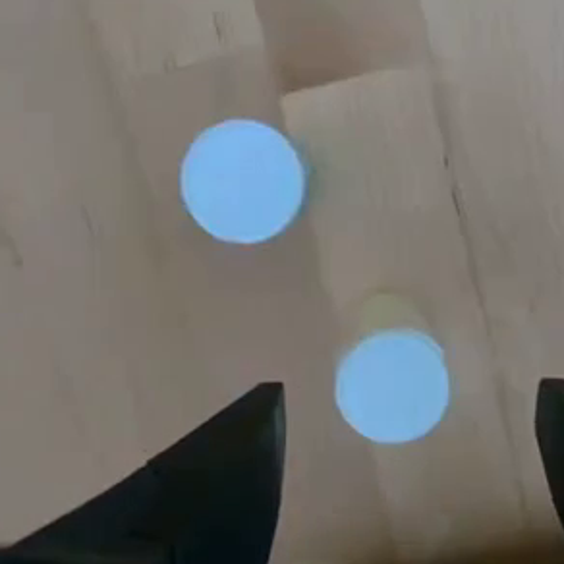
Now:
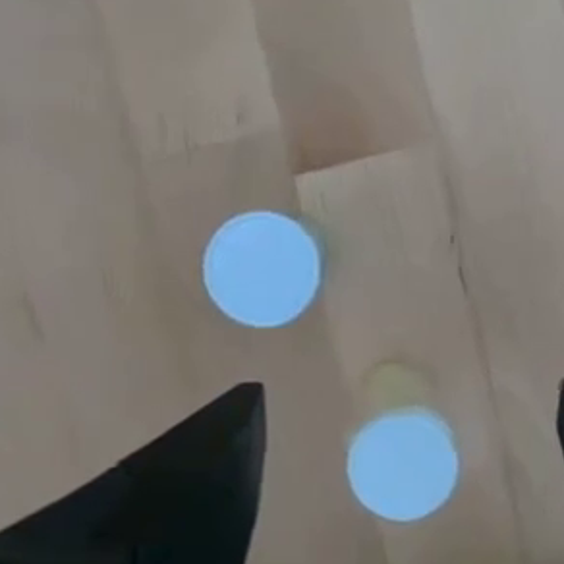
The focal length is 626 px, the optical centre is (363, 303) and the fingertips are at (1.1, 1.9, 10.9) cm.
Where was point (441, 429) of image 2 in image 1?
[432, 348]
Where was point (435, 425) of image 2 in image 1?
[426, 344]
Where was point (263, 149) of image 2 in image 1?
[245, 68]
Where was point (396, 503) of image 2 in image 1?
[388, 425]
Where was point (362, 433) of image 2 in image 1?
[350, 354]
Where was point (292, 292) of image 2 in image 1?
[275, 210]
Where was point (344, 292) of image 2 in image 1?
[332, 212]
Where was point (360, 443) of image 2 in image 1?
[348, 364]
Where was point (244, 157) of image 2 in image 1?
[224, 76]
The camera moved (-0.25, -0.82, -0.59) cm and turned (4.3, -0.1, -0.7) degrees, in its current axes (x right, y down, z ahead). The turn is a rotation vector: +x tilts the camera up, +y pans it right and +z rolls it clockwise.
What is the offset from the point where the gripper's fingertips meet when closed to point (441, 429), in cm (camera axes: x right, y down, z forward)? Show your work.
In image 1: (432, 348)
Lens distortion: small
With the camera's turn undone = (432, 348) rotated by (-4.3, 0.1, 0.7) degrees = (433, 396)
Disparity in y = 396 - 429 = -33 px
Pixels from centre = 396 - 303 = 93 px
Depth = (focal length * move down - pixels from centre * move ahead) / disparity = (626 * (-0.82) - 93 * (-0.59)) / (-33) = (-513.32 - (-54.87)) / (-33) = -458.45 / (-33) = 13.9 cm
Right of the camera = (x - centre x) * depth / focal length = (441 - 363) * 13.9 / 626 = 1.7 cm
Down from the camera = (y - centre y) * depth / focal length = (429 - 303) * 13.9 / 626 = 2.8 cm
From the fingertips = (right, down, depth) - fingertips = (1.7, 2.8, 13.9) - (1.1, 1.9, 10.9) = (0.6, 0.9, 3.0) cm
Between the fingers? no
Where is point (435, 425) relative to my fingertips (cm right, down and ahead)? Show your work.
In image 1: (426, 344)
Lens distortion: small
With the camera's turn undone = (426, 344) rotated by (-4.3, 0.1, 0.7) degrees = (427, 392)
Disparity in y = 392 - 425 = -33 px
Pixels from centre = 392 - 303 = 89 px
Depth = (focal length * move down - pixels from centre * move ahead) / disparity = (626 * (-0.82) - 89 * (-0.59)) / (-33) = (-513.32 - (-52.51)) / (-33) = -460.81 / (-33) = 14.0 cm
Right of the camera = (x - centre x) * depth / focal length = (435 - 363) * 14.0 / 626 = 1.6 cm
Down from the camera = (y - centre y) * depth / focal length = (425 - 303) * 14.0 / 626 = 2.7 cm
From the fingertips = (right, down, depth) - fingertips = (1.6, 2.7, 14.0) - (1.1, 1.9, 10.9) = (0.5, 0.8, 3.1) cm
Between the fingers? no
